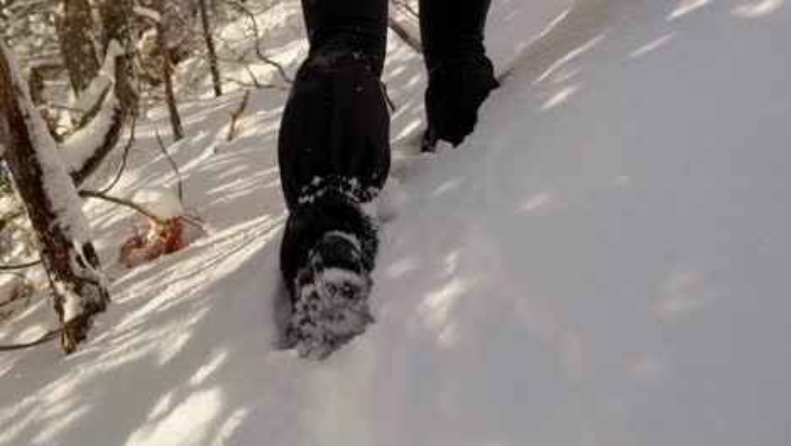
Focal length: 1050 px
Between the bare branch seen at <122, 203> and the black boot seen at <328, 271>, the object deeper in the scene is the bare branch.
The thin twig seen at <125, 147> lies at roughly 2.61 m from the camera.
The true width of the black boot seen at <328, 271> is 0.13 m.
